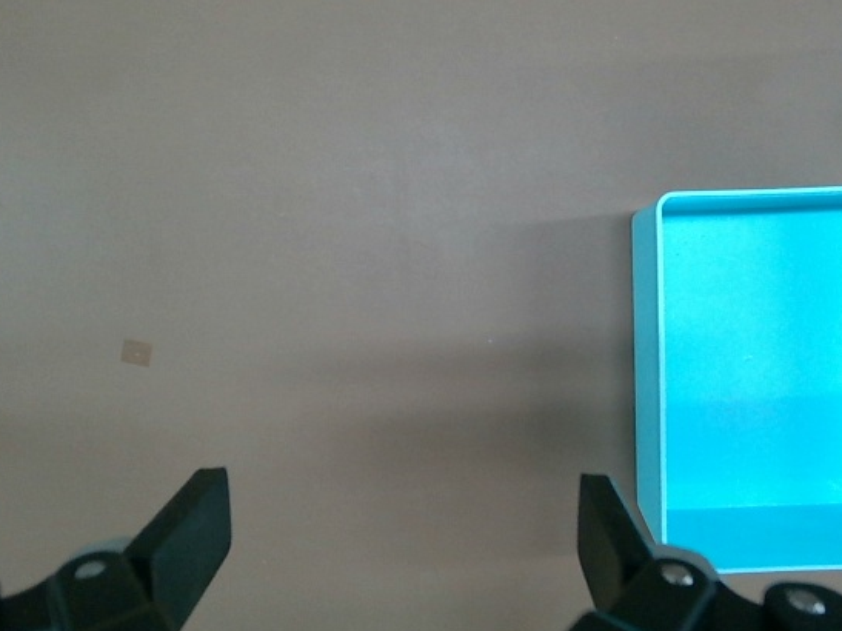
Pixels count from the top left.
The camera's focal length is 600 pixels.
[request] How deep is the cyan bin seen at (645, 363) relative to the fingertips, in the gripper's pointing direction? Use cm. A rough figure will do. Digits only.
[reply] 36
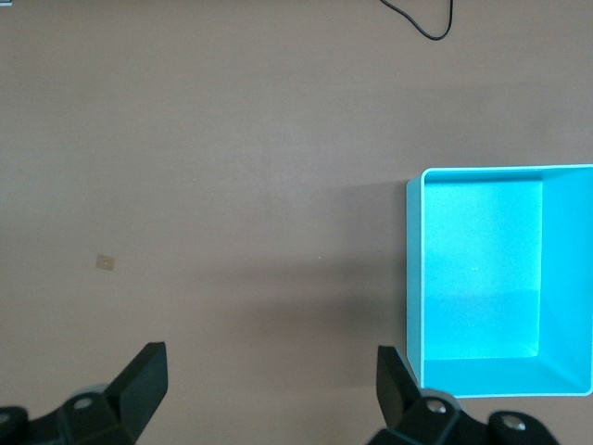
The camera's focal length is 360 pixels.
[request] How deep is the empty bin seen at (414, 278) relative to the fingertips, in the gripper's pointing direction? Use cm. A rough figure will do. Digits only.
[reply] 35
